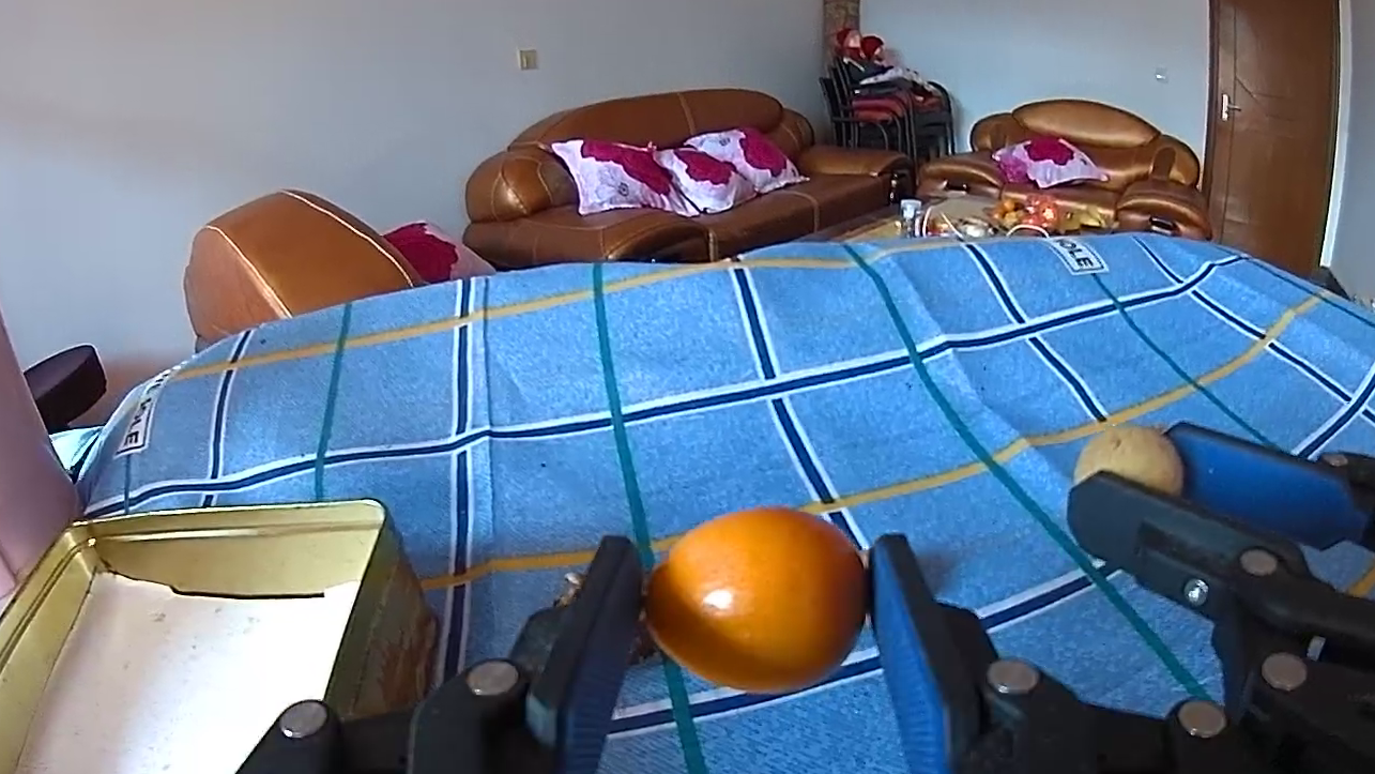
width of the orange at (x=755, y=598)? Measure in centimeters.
3.9 cm

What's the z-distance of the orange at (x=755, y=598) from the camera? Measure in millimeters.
104 mm

